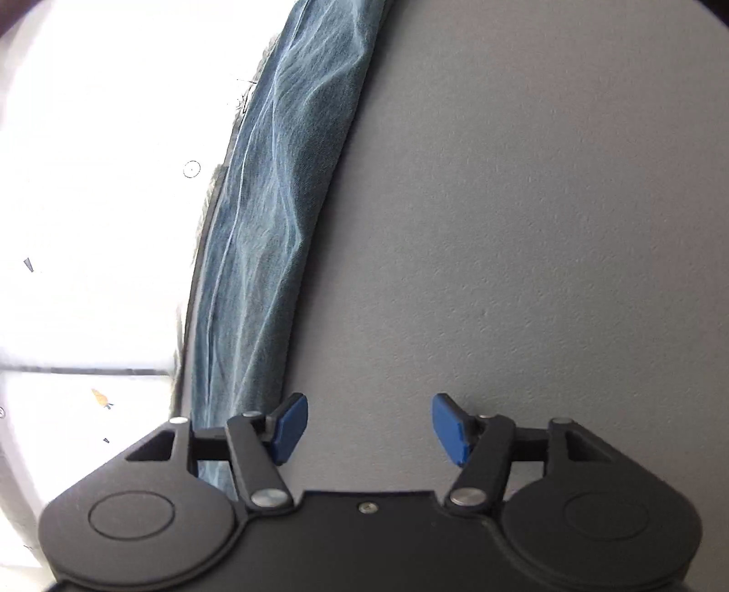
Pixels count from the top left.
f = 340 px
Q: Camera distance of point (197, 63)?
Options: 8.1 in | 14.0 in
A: 14.0 in
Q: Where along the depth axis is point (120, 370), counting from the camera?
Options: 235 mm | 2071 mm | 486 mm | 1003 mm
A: 486 mm
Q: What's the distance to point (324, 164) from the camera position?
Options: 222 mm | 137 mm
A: 222 mm
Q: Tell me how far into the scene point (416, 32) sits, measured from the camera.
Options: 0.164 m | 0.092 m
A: 0.164 m
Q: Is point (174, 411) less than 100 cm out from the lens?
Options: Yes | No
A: Yes
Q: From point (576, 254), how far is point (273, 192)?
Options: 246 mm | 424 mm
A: 246 mm
